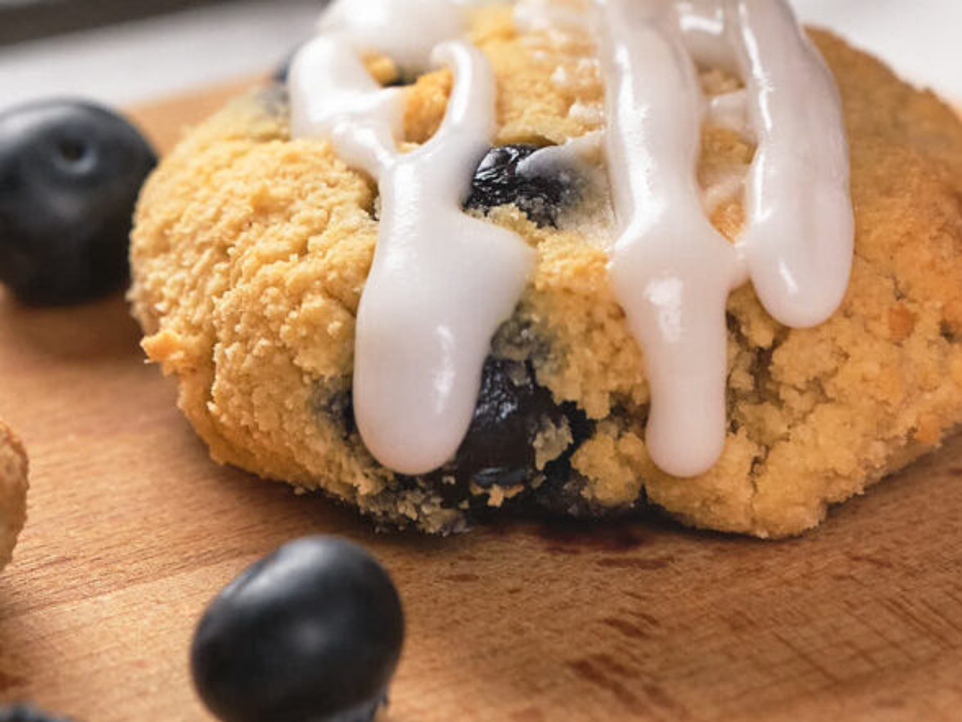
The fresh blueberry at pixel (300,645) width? 0.015m
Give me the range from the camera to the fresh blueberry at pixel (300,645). 0.241m
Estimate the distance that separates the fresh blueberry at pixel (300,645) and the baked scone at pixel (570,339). 0.035m
